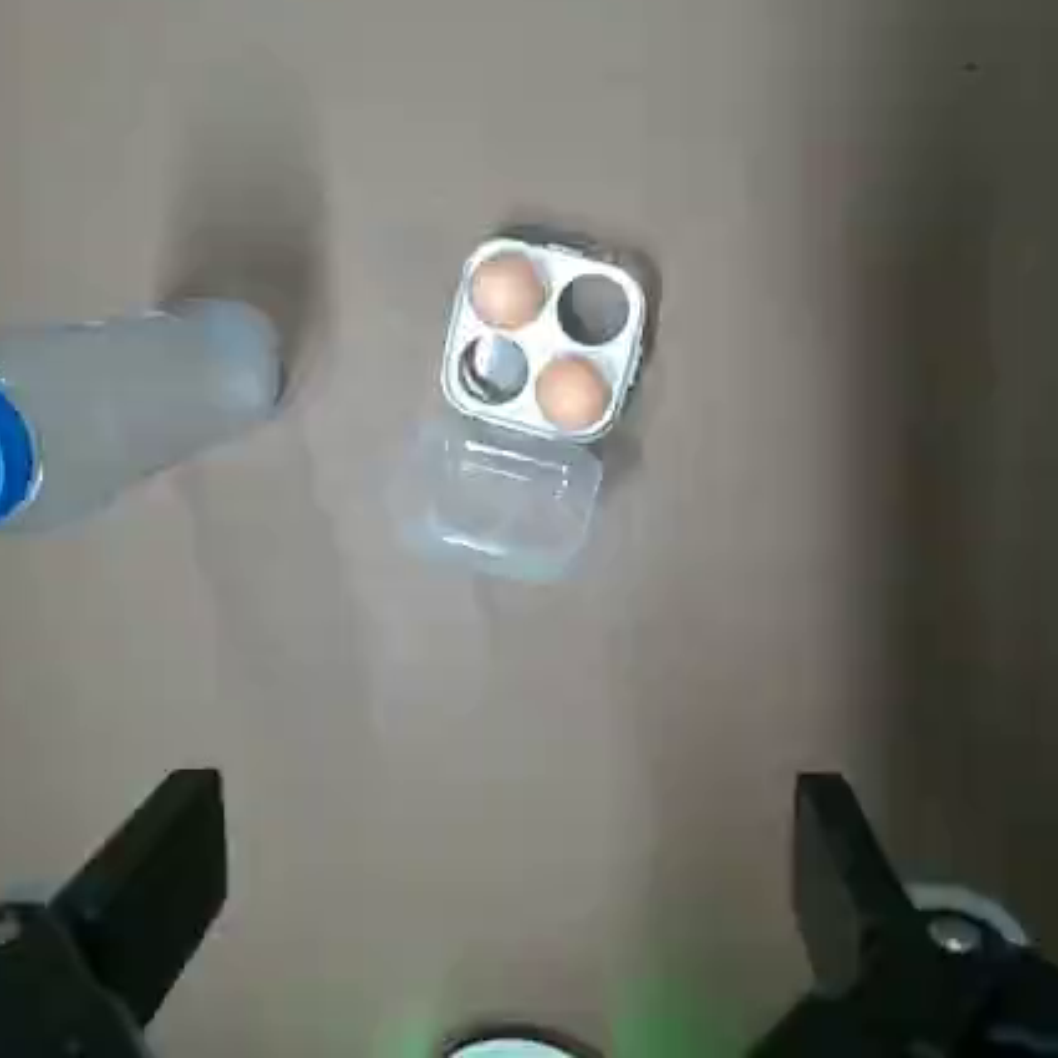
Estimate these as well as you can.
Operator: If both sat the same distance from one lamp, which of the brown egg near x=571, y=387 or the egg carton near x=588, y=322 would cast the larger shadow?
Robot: the egg carton
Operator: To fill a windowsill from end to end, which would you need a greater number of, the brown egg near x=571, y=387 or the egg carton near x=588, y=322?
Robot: the brown egg
